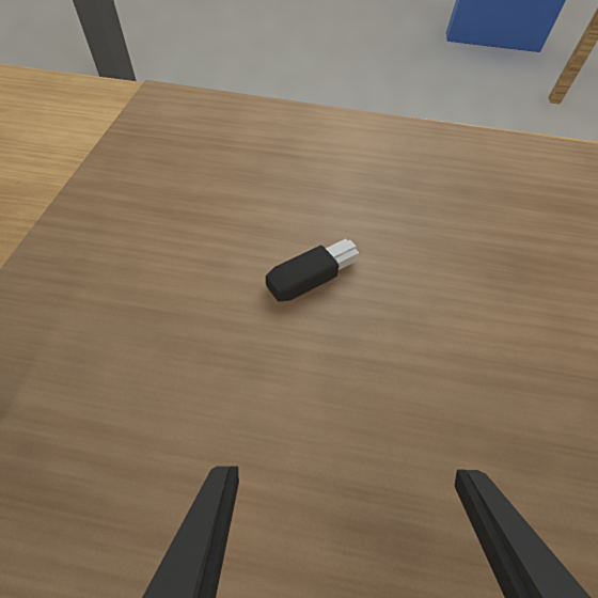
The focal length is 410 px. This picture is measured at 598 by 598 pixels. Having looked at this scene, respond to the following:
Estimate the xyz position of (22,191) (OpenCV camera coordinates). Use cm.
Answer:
(-16.6, -6.5, 24.8)

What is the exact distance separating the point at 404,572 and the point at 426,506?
0.024m

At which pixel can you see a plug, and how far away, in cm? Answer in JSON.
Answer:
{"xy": [310, 270], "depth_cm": 20.5}

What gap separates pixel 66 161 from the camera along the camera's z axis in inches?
10.45

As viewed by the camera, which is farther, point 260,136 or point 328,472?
point 260,136

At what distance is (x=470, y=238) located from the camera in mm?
239

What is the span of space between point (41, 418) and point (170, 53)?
1.854m

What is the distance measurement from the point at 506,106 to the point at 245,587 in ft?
5.921

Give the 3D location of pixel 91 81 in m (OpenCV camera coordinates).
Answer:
(-0.161, -0.169, 0.320)

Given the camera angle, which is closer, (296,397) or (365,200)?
(296,397)

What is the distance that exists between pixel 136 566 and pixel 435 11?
2.482 metres

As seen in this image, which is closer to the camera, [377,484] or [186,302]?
[377,484]

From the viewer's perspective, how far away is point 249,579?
14.2 cm

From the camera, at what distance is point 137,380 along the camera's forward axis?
18.2 centimetres

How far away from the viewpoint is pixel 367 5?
6.559ft

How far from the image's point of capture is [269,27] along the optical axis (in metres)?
1.825

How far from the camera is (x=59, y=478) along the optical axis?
158mm

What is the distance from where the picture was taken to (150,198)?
0.810 feet
